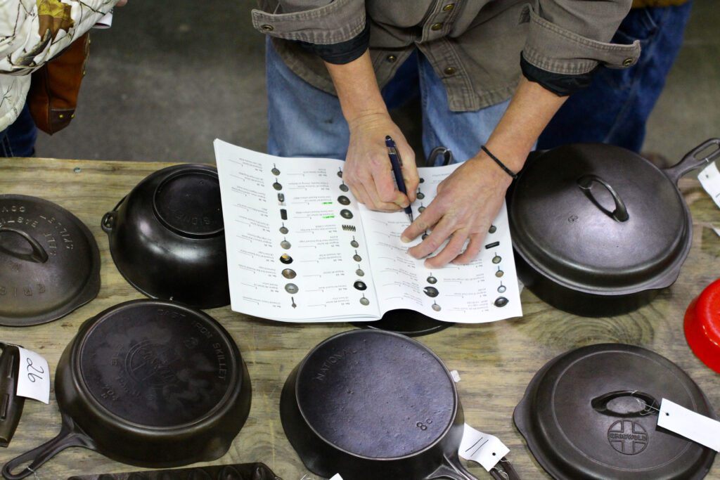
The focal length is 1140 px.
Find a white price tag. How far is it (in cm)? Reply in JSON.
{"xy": [33, 377], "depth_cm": 150.4}
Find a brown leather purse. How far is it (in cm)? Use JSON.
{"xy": [58, 87], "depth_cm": 174.5}
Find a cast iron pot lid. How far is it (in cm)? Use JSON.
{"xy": [598, 218], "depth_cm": 166.5}
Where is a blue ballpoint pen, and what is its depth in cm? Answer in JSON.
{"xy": [397, 171], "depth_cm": 167.2}
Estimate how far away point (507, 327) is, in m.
1.700
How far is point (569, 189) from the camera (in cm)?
169.3
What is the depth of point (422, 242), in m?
1.662
